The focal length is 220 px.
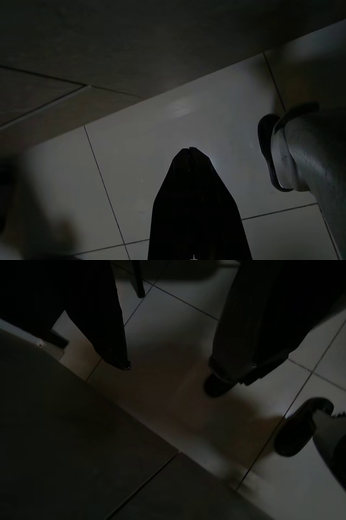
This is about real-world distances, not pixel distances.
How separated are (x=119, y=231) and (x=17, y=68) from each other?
0.673 m

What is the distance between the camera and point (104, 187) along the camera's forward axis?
29.49 inches

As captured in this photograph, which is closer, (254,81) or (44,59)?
(44,59)

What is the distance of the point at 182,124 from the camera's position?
63.2 cm

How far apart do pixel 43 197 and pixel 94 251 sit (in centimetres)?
29.3

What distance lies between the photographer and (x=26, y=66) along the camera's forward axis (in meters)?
0.224

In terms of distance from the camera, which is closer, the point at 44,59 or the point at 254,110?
the point at 44,59

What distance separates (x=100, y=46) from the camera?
0.239 metres

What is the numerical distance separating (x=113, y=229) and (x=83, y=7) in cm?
75.1

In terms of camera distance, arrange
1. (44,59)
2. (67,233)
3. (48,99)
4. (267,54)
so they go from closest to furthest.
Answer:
(44,59)
(48,99)
(267,54)
(67,233)

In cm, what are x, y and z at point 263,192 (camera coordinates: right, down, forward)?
(25.0, 17.1, 59.5)

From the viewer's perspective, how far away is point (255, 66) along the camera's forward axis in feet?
1.839

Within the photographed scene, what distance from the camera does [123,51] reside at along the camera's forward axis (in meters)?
0.269

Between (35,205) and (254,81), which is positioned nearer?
(254,81)

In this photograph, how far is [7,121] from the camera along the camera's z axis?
37.8 centimetres

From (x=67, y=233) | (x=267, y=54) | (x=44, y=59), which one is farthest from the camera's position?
(x=67, y=233)

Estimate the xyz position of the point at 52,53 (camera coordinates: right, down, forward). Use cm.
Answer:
(-12.2, -7.9, 21.7)

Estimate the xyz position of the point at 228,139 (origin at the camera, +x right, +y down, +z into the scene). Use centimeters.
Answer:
(15.3, 2.5, 60.6)

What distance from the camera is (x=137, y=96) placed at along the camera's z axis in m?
0.581

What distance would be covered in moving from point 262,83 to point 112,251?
2.430 ft

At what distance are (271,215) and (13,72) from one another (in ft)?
2.126

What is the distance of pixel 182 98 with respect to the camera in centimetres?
62.4

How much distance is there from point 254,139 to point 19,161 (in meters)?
0.893
